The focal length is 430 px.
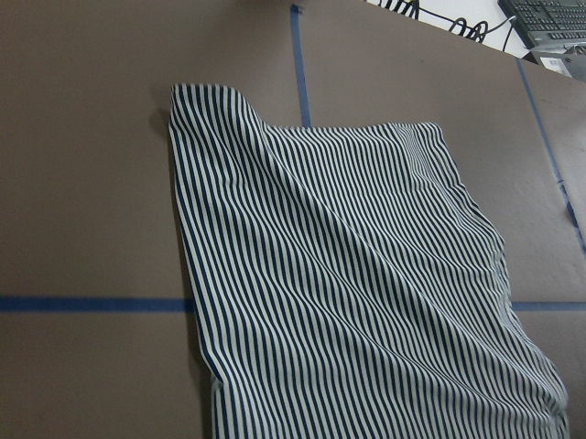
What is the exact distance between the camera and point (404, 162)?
46.3 centimetres

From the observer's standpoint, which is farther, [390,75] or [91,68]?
[390,75]

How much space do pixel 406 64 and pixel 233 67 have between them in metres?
0.244

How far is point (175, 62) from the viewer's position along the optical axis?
396 mm

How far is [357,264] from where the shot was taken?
1.244ft

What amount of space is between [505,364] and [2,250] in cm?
42.6

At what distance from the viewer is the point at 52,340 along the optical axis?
0.267 m

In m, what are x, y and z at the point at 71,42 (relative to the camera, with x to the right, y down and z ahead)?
(-0.189, -0.153, 0.361)

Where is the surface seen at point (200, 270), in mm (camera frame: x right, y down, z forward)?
(-71, 37, 323)

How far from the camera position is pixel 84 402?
0.854 ft

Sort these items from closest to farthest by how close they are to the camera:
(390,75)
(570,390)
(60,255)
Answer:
(60,255) < (570,390) < (390,75)

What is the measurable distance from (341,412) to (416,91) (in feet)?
1.274

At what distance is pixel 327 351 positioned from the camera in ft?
1.103

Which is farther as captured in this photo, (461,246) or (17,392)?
(461,246)

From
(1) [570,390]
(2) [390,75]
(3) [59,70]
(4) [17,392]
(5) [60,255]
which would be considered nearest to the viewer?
(4) [17,392]

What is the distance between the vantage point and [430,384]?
1.183ft

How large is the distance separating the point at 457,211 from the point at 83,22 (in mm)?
412

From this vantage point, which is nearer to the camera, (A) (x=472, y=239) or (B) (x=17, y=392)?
(B) (x=17, y=392)

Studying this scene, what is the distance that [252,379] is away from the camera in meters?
0.305

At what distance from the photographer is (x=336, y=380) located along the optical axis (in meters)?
0.329

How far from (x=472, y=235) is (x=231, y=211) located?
270 mm

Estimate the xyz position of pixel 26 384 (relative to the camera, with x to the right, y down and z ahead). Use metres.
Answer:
(-0.159, 0.097, 0.252)

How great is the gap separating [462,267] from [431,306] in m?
0.068
